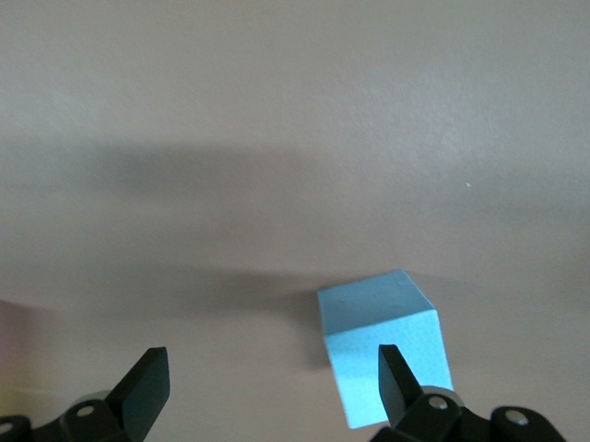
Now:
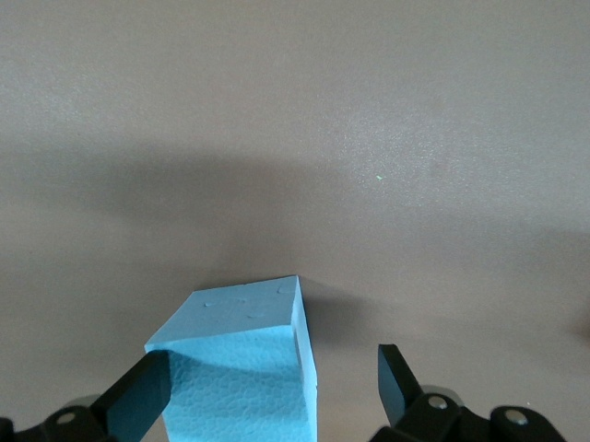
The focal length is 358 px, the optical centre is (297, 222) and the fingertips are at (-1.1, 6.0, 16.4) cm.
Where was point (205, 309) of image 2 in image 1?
[345, 304]
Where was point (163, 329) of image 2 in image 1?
[326, 324]
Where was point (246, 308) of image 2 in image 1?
[382, 300]
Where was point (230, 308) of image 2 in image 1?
[368, 302]
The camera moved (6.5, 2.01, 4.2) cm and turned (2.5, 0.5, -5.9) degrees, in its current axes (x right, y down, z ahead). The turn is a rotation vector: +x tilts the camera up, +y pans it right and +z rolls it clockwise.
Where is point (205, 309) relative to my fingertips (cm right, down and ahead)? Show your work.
In image 1: (345, 304)
Lens distortion: small
Without the rotation = (345, 304) rotated by (-2.5, -0.5, 5.9) degrees = (333, 325)
Parallax in x = 333 - 205 = 128 px
Pixels from centre = 333 - 297 = 36 px
Depth = (focal length × move right - pixels from centre × move ahead) / parallax = (358 × 6.5 - 36 × 4.2) / 128 = (2327 - 151.2) / 128 = 2175.8 / 128 = 17.0 cm
Right of the camera = (x - centre x) × depth / focal length = (205 - 297) × 17.0 / 358 = -4.4 cm
Down from the camera = (y - centre y) × depth / focal length = (309 - 222) × 17.0 / 358 = 4.1 cm
Offset = (right, down, depth) - fingertips = (-4.4, 4.1, 17.0) - (-1.1, 6.0, 16.4) = (-3.3, -1.9, 0.6) cm
Between the fingers? maybe
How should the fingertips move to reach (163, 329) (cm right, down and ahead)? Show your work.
In image 1: (326, 324)
Lens distortion: small
Without the rotation = (326, 324) rotated by (-2.5, -0.5, 5.9) degrees = (312, 343)
Parallax in x = 312 - 163 = 149 px
Pixels from centre = 312 - 297 = 15 px
Depth = (focal length × move right - pixels from centre × move ahead) / parallax = (358 × 6.5 - 15 × 4.2) / 149 = (2327 - 63) / 149 = 2264 / 149 = 15.2 cm
Right of the camera = (x - centre x) × depth / focal length = (163 - 297) × 15.2 / 358 = -5.7 cm
Down from the camera = (y - centre y) × depth / focal length = (329 - 222) × 15.2 / 358 = 4.5 cm
Offset = (right, down, depth) - fingertips = (-5.7, 4.5, 15.2) - (-1.1, 6.0, 16.4) = (-4.6, -1.5, -1.2) cm
Between the fingers? maybe
